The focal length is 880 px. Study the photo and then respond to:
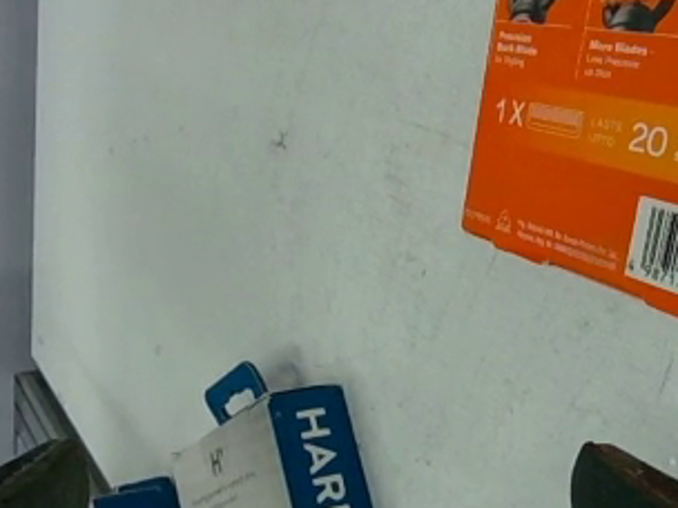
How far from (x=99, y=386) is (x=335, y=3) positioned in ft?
1.227

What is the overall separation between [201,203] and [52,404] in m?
0.381

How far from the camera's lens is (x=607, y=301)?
9.07 inches

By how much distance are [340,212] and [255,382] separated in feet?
0.261

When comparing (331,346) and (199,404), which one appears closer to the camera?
(331,346)

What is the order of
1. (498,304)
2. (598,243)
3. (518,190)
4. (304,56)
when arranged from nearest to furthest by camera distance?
(598,243)
(518,190)
(498,304)
(304,56)

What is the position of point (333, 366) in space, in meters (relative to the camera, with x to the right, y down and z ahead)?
(-0.002, 0.045, 0.347)

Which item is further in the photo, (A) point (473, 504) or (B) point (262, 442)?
(B) point (262, 442)

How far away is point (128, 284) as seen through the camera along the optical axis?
548 millimetres

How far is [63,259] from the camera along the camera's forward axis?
67.0 centimetres

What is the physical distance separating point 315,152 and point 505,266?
115 mm

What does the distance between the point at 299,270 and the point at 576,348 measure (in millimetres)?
152

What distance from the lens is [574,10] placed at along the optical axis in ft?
0.674

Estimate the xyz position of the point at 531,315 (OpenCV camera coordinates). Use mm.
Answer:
(56, 18, 254)

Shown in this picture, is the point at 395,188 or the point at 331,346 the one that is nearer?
the point at 395,188

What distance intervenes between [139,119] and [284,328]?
19.8cm

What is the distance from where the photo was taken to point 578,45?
20.4cm

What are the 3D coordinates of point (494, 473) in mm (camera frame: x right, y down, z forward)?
(48, 68, 269)

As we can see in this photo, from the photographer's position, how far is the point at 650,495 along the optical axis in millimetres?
110

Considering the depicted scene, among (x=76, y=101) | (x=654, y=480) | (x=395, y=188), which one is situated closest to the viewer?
(x=654, y=480)

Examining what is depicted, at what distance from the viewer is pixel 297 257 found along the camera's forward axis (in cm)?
36.8

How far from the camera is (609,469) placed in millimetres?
124

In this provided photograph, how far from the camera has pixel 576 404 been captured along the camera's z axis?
240 mm
